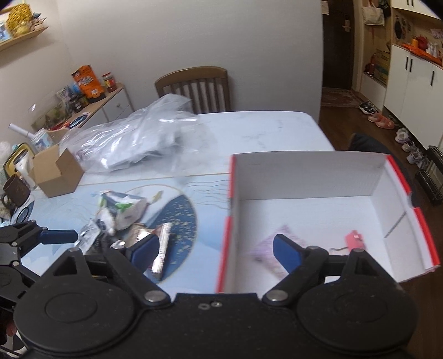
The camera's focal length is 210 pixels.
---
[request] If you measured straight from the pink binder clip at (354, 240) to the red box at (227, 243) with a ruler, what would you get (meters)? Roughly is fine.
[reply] It's about 0.20 m.
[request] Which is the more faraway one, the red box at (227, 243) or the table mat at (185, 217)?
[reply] The table mat lies farther out.
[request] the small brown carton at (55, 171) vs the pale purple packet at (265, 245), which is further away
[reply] The small brown carton is the farther one.
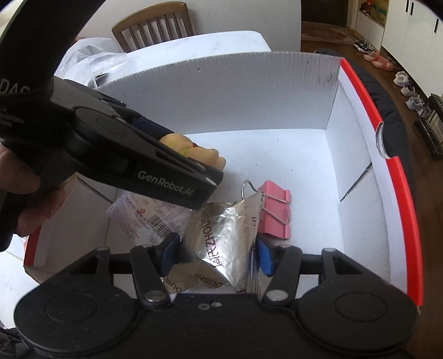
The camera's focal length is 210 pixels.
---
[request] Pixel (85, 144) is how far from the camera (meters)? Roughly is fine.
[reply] The camera is 0.07 m from pixel (85, 144).
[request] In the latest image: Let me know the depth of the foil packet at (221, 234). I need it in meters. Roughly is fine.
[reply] It's roughly 0.12 m from the lens.
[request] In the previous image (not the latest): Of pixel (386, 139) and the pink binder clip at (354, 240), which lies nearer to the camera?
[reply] It looks like the pink binder clip at (354, 240) is nearer.
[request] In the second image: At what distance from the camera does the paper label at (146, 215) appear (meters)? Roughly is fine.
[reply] Depth: 0.18 m.
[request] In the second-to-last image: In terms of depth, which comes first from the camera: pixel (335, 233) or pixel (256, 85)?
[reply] pixel (335, 233)
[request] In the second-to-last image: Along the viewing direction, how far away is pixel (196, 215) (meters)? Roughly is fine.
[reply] 0.38 m.
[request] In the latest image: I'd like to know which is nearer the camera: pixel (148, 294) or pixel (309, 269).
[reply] Pixel (148, 294) is the nearer one.
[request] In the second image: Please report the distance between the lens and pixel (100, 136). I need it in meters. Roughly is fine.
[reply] 0.07 m, roughly.
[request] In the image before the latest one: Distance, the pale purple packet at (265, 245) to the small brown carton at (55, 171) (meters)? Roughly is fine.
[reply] ~0.56 m
